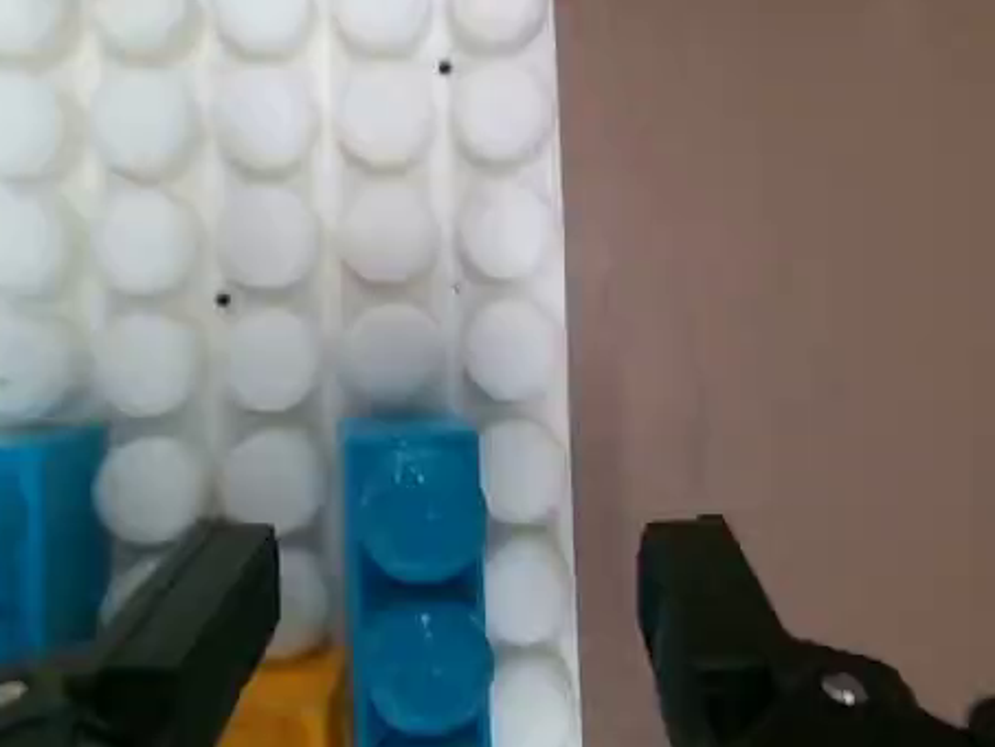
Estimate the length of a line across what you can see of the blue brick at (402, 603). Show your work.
True size ≈ 2.9 cm
Endpoints: (347, 606), (481, 599)
Apparent size = sqrt((481 - 347)^2 + (606 - 599)^2) = 134 px
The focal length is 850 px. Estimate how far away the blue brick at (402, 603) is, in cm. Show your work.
Depth = focal length * true size / apparent size = 850 * 2.9 / 134 = 18.4 cm
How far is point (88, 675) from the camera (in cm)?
9.3
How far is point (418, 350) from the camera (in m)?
0.221
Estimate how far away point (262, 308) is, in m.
0.221
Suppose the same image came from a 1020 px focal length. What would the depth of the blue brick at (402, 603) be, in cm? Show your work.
Depth = focal length * true size / apparent size = 1020 * 2.9 / 134 = 22.1 cm
